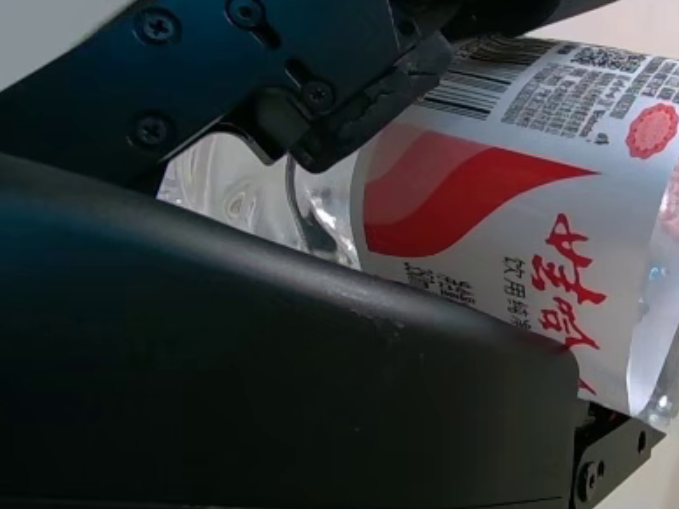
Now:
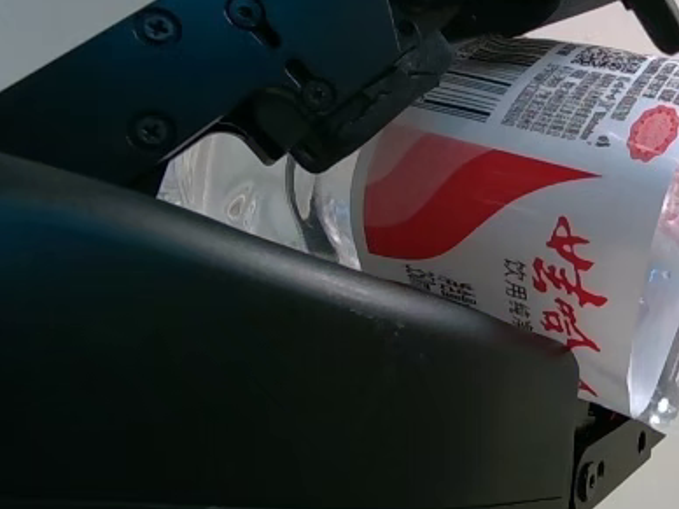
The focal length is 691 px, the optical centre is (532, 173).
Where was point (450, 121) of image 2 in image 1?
moved
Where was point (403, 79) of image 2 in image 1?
on the gripper
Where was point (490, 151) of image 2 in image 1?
moved
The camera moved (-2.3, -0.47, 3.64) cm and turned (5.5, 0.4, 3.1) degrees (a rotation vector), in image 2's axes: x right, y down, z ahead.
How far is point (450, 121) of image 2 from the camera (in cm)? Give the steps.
In image 1: it moved, so can't triangulate
Depth by eye ≈ 9.9 cm
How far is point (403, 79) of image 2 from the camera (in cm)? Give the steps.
In image 1: it moves with the camera, so can't triangulate
Depth by eye ≈ 8.6 cm
